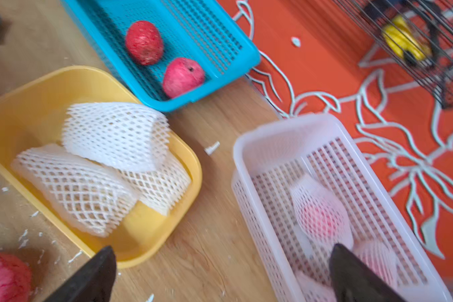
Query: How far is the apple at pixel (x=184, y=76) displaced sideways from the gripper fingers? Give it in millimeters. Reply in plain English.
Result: Something like 70 mm to the left.
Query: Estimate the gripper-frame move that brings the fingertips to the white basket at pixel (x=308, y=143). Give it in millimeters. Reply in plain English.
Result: Using the gripper's own axes, the move from the fingertips to the white basket at pixel (x=308, y=143) is 173 mm to the right, 150 mm down and 348 mm forward.
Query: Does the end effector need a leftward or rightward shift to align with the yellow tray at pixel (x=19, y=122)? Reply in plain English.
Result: For the yellow tray, it's left.
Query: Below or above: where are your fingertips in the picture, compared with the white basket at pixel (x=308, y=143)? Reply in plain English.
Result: In the picture, the fingertips are below the white basket at pixel (x=308, y=143).
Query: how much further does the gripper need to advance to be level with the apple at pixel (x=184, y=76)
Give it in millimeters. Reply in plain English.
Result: 322 mm or so.
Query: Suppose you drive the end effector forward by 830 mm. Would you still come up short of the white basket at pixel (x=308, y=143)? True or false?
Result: false
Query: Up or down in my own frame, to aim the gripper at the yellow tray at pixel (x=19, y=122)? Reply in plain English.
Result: In the end effector's frame, pointing straight at the yellow tray at pixel (x=19, y=122) requires the gripper to move down.
